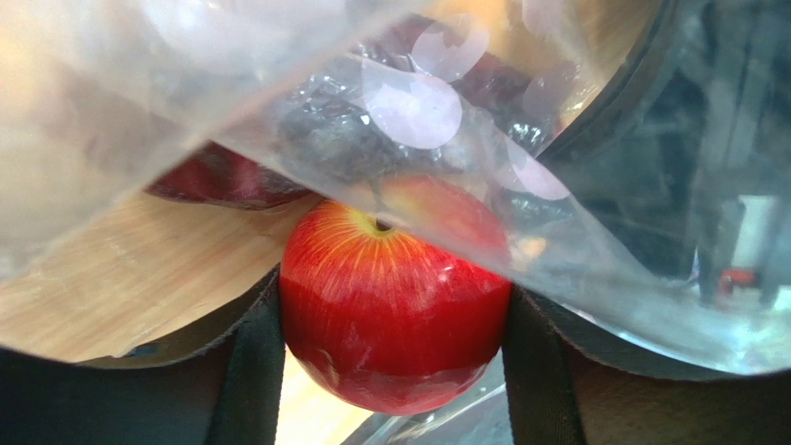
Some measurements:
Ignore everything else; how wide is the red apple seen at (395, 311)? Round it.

approximately 7 centimeters

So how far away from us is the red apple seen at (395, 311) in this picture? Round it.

approximately 10 centimeters

